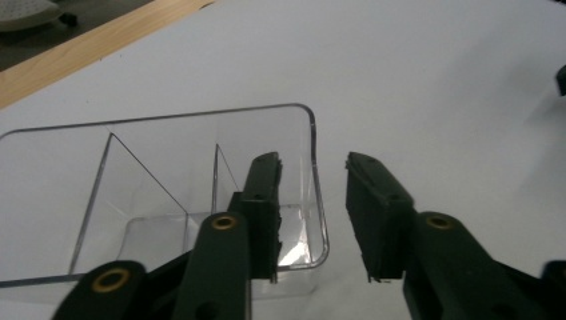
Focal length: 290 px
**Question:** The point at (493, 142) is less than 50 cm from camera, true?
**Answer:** Yep.

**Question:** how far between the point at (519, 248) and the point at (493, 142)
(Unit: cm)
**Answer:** Approximately 8.3 cm.

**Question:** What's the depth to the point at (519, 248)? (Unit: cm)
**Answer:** Approximately 18.1 cm.

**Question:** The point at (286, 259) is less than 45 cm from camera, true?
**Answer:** Yep.

